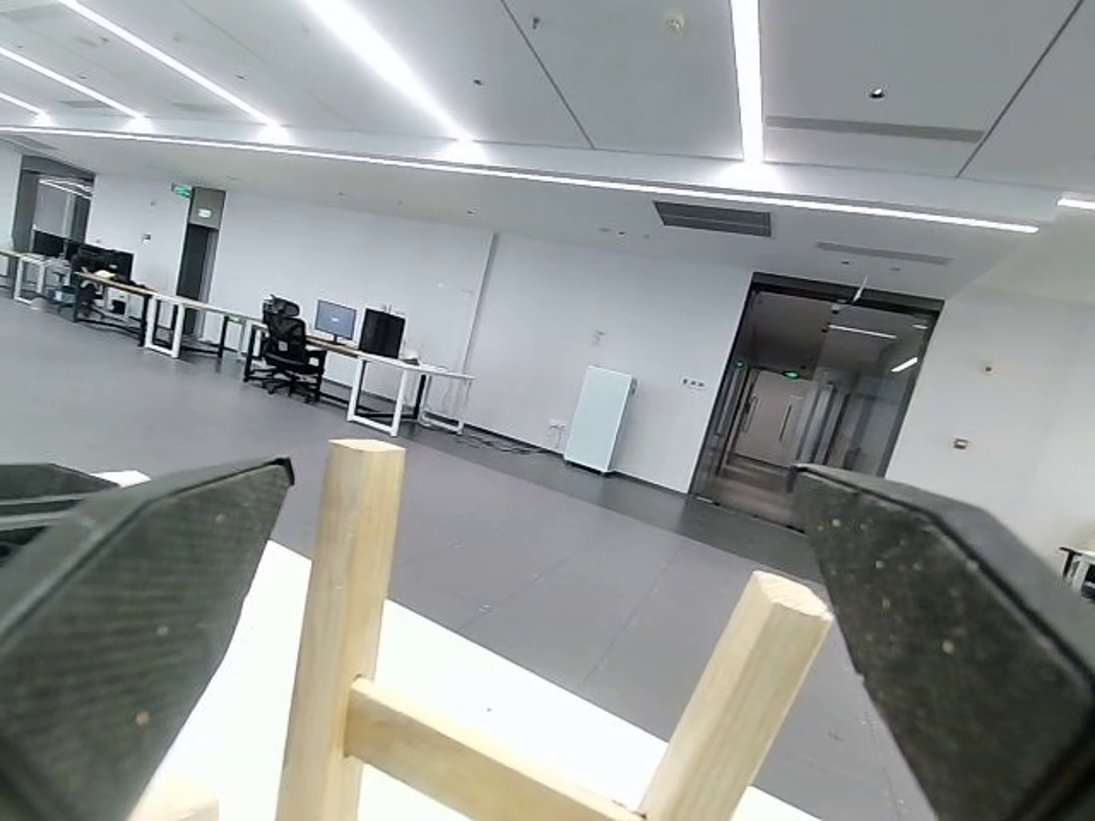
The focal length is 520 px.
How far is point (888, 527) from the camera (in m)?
0.07
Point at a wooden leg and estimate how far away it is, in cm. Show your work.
Position in the image: (363, 479)
Edges: (304, 627), (378, 637)
Apparent size = sqrt((378 - 304)^2 + (637 - 627)^2) = 75 px
Physical size: about 2.7 cm
Depth = focal length * physical size / apparent size = 520 * 2.7 / 75 = 18.7 cm
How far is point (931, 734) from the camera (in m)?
0.06
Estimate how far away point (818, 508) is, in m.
0.09
